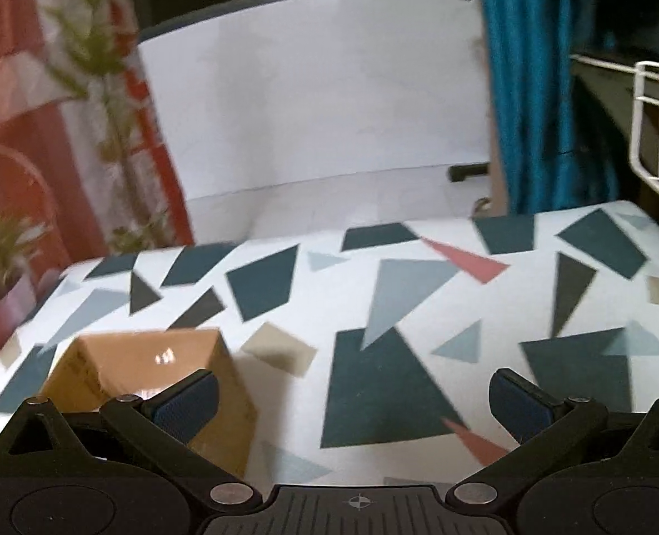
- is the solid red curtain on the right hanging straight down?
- The curtain on the right is blue, not red, and it does hang down.
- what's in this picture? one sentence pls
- A two-fingered gripper is held over a surface with a geometric shape pattern, with an open cardboard box on the left and curtains on both sides of the background.
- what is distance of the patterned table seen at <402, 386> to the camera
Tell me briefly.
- About 35.4cm from the camera.
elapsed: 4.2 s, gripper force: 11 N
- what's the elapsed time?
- 4.2 s
